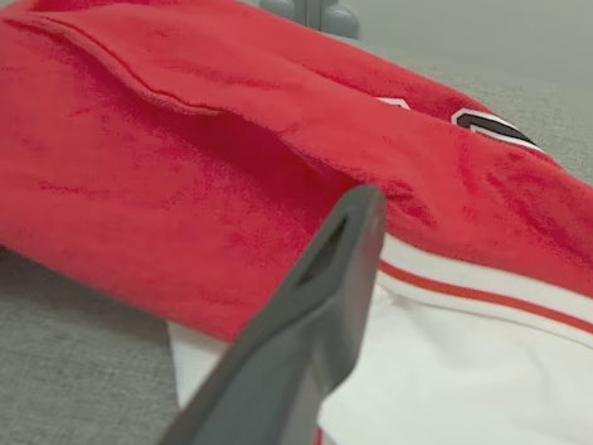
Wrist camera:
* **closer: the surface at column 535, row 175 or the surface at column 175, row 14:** surface at column 535, row 175
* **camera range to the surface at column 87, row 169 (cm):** 21
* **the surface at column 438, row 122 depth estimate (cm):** 21
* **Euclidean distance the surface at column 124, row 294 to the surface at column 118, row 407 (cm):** 4
